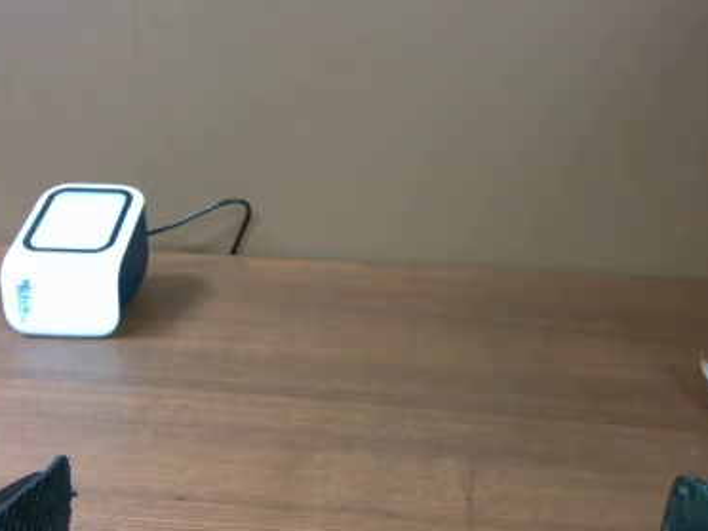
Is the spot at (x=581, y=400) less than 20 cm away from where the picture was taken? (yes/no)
no
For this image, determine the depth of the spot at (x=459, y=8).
about 54.5 cm
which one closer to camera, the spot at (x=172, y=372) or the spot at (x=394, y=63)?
the spot at (x=172, y=372)
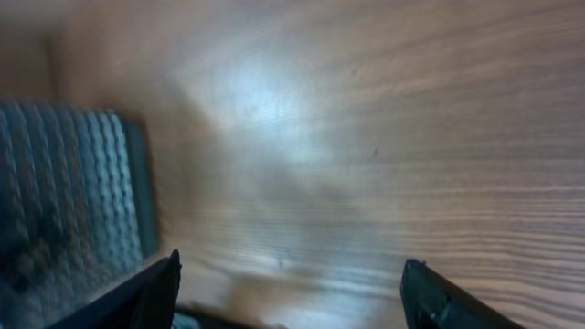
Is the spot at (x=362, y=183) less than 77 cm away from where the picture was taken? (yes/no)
yes
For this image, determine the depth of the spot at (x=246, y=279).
about 52.4 cm
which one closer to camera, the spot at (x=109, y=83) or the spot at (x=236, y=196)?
the spot at (x=236, y=196)
